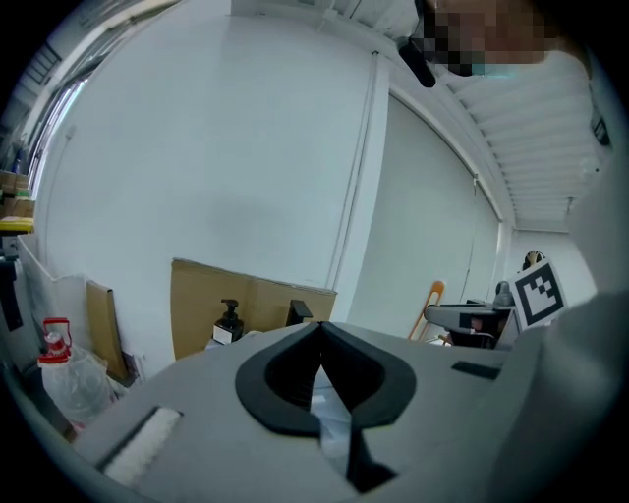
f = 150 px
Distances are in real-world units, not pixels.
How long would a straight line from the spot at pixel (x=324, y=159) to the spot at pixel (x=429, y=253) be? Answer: around 107.2 cm
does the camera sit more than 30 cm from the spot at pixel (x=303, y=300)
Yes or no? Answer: yes
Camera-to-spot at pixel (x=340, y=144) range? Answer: around 55.0 cm
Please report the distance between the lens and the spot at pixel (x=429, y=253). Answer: around 102.1 cm
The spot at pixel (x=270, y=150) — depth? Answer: around 47.2 cm
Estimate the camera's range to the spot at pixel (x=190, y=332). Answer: around 40.7 cm
